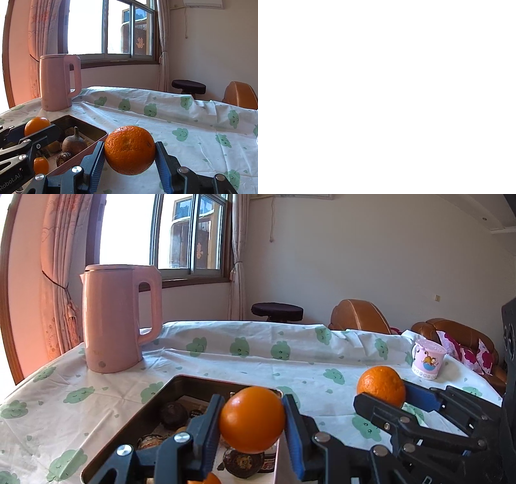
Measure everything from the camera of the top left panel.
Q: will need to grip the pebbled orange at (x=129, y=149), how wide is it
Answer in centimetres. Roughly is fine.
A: About 4 centimetres.
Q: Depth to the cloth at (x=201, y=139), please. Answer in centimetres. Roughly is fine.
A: Maybe 29 centimetres.
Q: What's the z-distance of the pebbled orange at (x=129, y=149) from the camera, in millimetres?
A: The camera is 97 millimetres from the pebbled orange at (x=129, y=149).
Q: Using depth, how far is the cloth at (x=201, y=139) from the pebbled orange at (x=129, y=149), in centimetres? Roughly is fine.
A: Approximately 27 centimetres.
